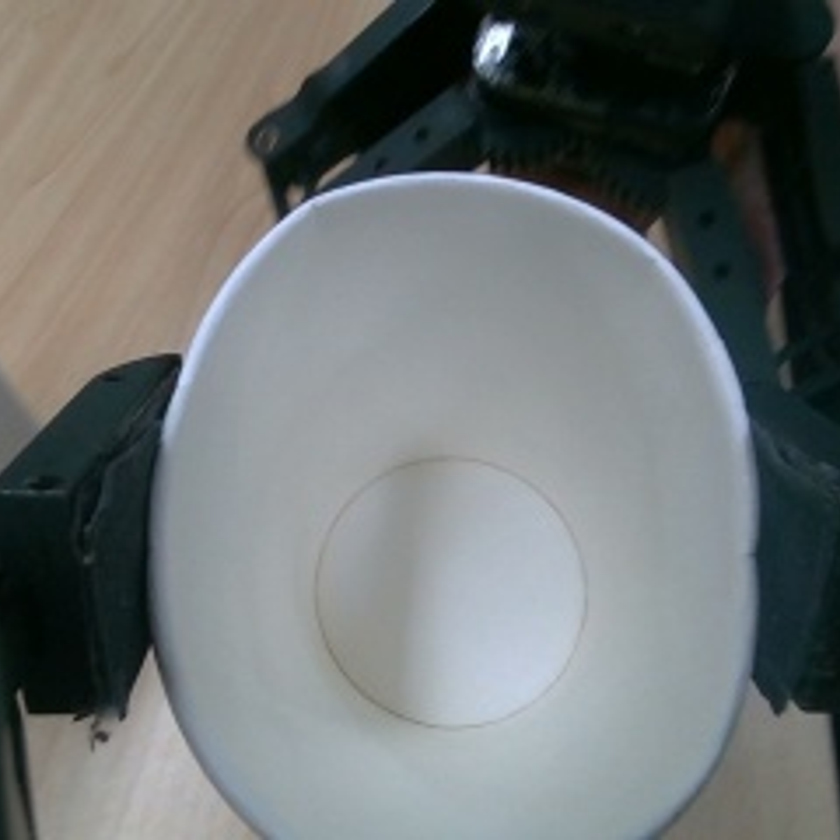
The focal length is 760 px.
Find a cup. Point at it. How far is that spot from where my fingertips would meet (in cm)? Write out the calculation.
Where the fingertips would meet: pixel (442, 470), depth ≈ 11.4 cm
Cup: pixel (456, 526), depth ≈ 11.2 cm
Forward = object depth - fingertip depth = 11.2 - 11.4 = -0.2 cm
Right of the fingertips ≈ 0.2 cm
Down from the fingertips ≈ 0.8 cm
Total distance = √(forward² + right² + down²) = √((-0.2)² + 0.2² + 0.8²) = 0.8 cm
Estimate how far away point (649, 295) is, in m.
0.086
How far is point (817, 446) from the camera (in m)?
0.075
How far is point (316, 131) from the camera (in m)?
0.163
